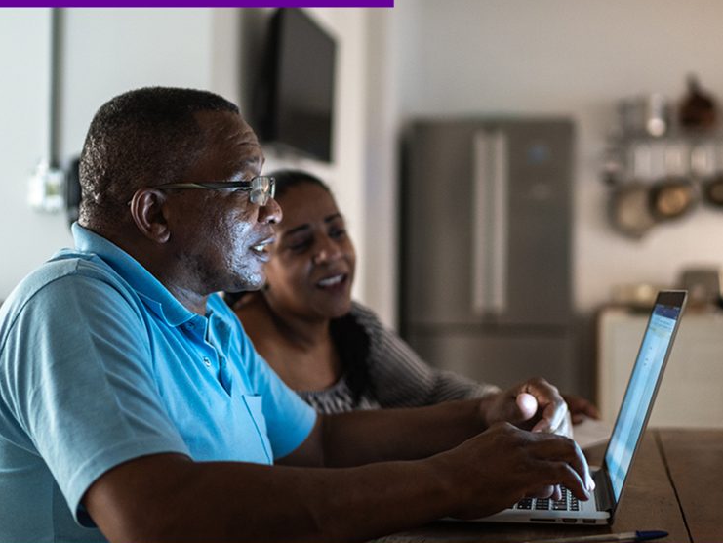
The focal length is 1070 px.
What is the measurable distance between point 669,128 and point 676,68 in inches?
11.8

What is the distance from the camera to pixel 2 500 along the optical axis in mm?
1102

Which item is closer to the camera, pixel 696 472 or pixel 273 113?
pixel 696 472

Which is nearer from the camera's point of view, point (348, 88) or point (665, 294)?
point (665, 294)

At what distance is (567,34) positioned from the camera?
5.25 metres

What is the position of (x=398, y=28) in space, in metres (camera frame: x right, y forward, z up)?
(0.18, 5.25, 1.19)

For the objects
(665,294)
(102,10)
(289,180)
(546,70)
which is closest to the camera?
(665,294)

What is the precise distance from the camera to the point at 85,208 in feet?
4.03

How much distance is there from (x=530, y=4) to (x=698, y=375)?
2.17 meters

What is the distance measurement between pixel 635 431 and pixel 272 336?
95 centimetres

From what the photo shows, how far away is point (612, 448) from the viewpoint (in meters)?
1.45

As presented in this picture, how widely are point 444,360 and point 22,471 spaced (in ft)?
12.9

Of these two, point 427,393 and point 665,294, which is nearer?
point 665,294

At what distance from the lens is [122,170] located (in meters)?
1.19

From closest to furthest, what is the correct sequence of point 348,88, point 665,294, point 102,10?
point 665,294 < point 102,10 < point 348,88

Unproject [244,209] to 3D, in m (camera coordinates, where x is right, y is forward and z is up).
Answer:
(-0.13, 1.23, 0.07)

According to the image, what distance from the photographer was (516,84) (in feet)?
17.4

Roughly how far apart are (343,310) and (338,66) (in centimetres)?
194

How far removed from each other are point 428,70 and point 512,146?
0.77 metres

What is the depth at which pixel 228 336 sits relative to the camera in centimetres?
136

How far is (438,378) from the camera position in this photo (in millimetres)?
2305

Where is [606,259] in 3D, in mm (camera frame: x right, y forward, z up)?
(1206, 5224, 60)

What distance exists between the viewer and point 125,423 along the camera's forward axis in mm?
941
